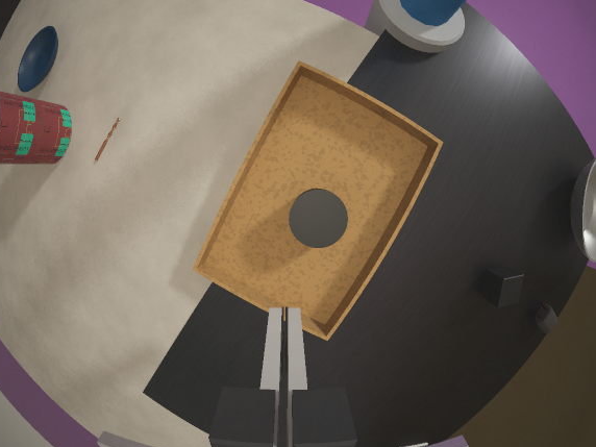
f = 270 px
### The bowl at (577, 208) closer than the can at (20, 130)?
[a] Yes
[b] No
b

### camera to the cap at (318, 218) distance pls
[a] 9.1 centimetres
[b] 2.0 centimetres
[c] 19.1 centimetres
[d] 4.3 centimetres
c

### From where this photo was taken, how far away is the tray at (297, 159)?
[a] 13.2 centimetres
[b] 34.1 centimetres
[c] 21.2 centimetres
c

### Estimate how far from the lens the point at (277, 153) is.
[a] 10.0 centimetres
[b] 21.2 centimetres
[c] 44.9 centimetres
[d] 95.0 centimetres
b

